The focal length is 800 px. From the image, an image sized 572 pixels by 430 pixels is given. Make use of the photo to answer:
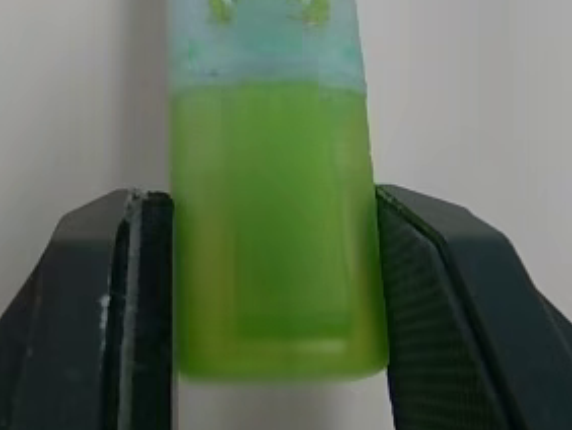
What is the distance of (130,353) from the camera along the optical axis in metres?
0.07

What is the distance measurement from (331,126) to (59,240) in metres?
0.04

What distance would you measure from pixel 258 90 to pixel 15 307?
40 mm

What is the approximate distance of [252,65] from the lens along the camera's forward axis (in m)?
0.10

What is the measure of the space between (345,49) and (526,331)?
43 mm

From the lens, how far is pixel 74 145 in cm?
14.9

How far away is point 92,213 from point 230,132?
0.75 inches

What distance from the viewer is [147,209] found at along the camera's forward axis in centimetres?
8.6

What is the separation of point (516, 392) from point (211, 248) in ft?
0.12

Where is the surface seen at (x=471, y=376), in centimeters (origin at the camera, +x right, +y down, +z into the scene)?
(1.5, 1.3, 6.9)

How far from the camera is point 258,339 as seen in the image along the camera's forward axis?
0.09 m

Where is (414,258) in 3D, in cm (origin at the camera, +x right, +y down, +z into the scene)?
(1.3, 0.4, 8.3)

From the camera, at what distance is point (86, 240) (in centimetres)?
7.7

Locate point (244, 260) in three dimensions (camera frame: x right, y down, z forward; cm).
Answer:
(-0.5, 0.5, 8.8)

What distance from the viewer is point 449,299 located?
2.93 inches

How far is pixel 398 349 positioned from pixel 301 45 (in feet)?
0.12

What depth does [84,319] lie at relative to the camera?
67mm

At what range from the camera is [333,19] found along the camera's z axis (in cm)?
9.9
